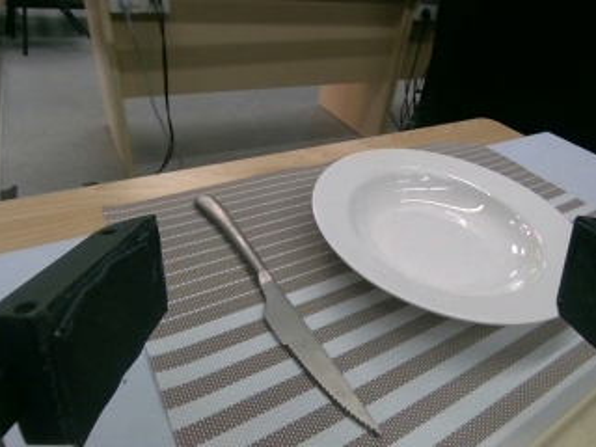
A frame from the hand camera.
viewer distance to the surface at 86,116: 2058 mm.
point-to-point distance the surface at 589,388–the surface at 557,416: 36 mm.
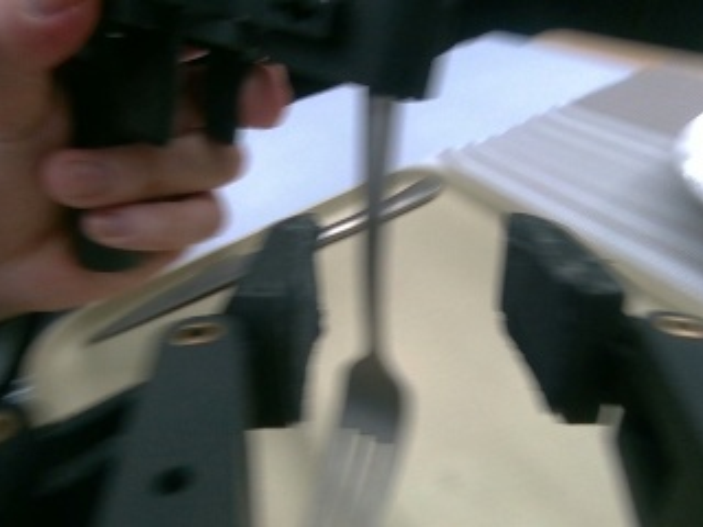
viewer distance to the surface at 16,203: 153 mm.
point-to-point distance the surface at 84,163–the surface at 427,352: 153 mm.
